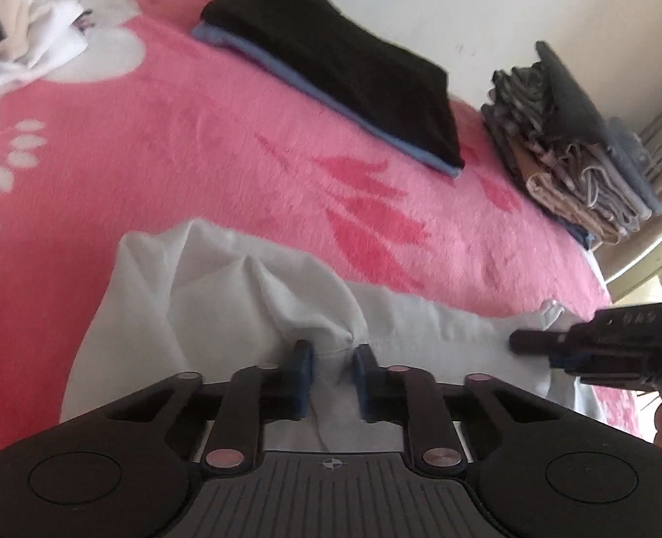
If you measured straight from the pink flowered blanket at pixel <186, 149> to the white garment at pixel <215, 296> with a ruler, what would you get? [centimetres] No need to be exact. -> 11 centimetres
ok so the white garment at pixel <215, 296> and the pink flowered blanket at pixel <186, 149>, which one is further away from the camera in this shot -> the pink flowered blanket
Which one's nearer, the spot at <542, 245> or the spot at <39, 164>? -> the spot at <39, 164>
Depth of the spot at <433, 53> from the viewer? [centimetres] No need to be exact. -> 108 centimetres
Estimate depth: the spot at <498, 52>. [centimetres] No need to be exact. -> 103 centimetres
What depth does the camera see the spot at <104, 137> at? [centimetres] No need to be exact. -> 16 centimetres
